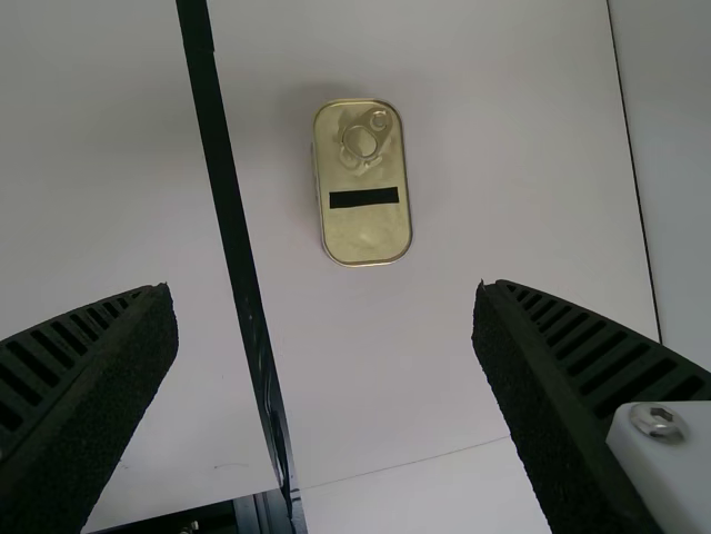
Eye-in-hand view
Q: distance from camera to the SPAM tin at (x=367, y=234)?
A: About 27 centimeters.
Q: What's the depth to the surface at (x=480, y=41)?
A: About 32 centimeters.
Q: The surface at (x=529, y=332) vs the surface at (x=252, y=452): is the first one nearer the camera? Return a boolean.
A: True
Q: What's the additional depth of the surface at (x=509, y=68) compared with the surface at (x=38, y=296)?
A: About 4 centimeters.
Q: What distance is the surface at (x=94, y=464) from the camera at?
A: About 8 centimeters.
Q: Estimate depth: the surface at (x=42, y=177).
A: About 28 centimeters.
